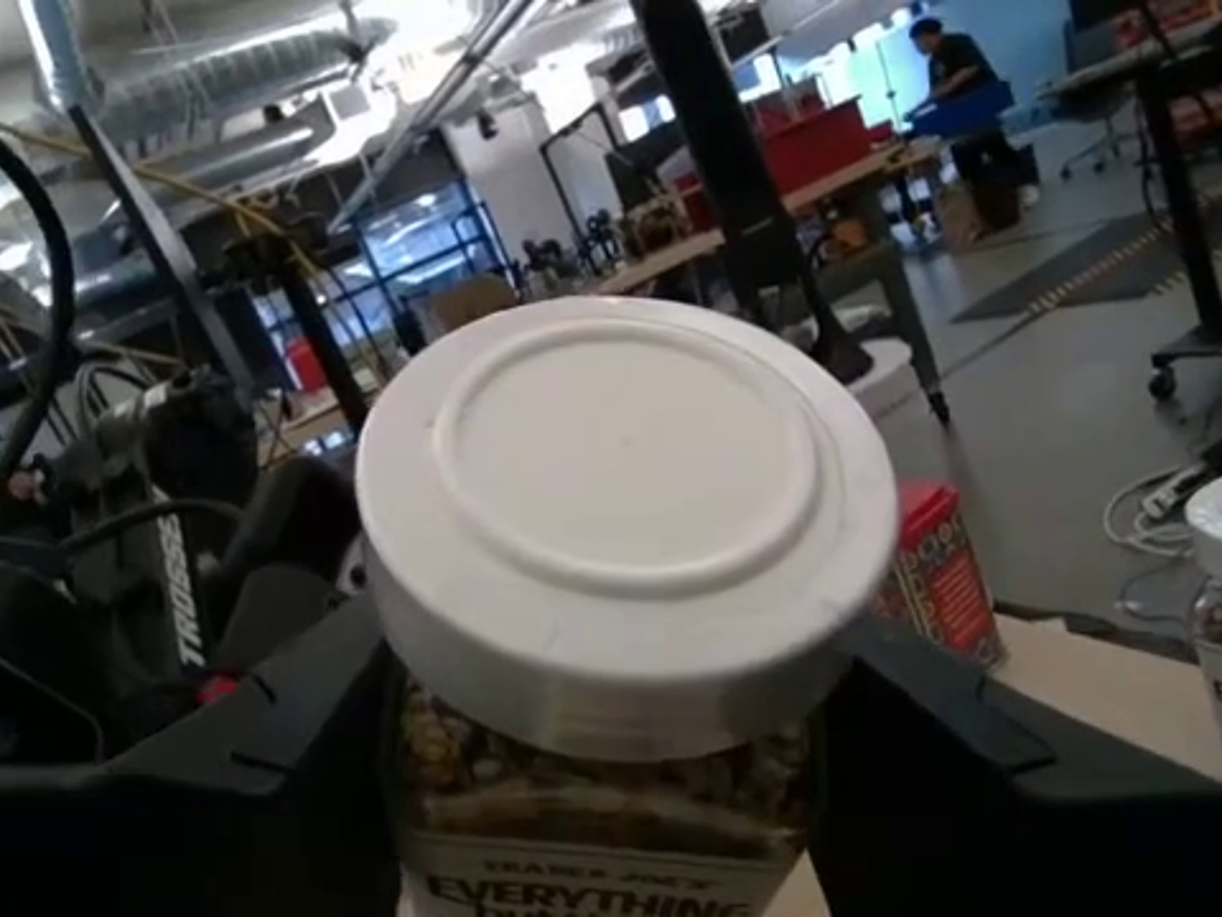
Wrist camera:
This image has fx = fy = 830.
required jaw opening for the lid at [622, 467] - 0.05 metres
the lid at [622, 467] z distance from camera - 0.07 metres
